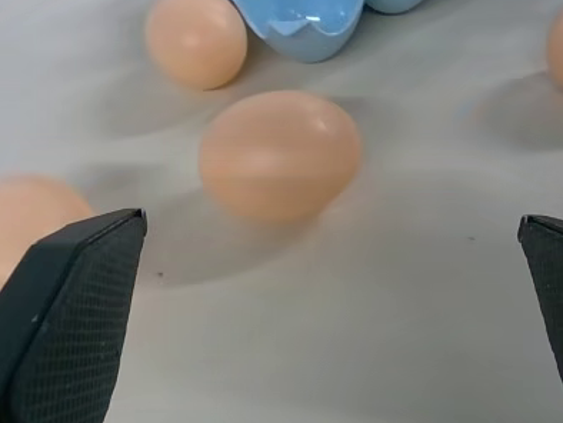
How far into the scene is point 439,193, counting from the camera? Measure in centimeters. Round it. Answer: 18 cm
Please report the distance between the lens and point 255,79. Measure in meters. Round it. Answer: 0.25 m
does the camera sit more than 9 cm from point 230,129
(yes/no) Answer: yes
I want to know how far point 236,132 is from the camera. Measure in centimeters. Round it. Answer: 16 cm
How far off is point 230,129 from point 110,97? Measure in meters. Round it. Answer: 0.12 m
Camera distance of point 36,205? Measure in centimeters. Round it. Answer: 16 cm
